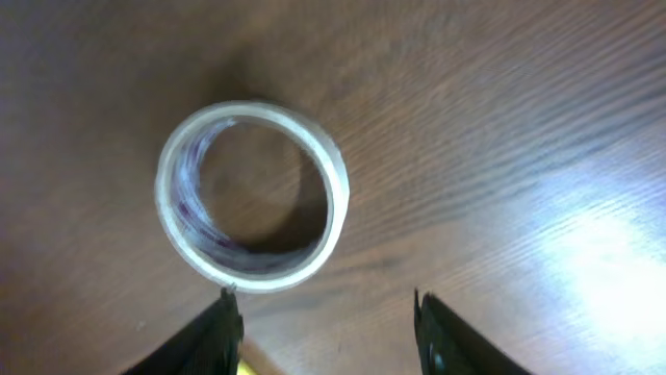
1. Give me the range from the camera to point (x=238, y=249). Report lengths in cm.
19.0
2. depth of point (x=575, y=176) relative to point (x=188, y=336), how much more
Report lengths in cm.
8.9
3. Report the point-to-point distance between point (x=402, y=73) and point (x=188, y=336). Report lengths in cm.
13.5
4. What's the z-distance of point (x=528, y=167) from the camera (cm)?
15.9
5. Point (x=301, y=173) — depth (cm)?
17.6
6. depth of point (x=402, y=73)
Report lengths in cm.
15.6
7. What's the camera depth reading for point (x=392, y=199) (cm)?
17.3
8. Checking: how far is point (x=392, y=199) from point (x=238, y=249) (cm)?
9.0
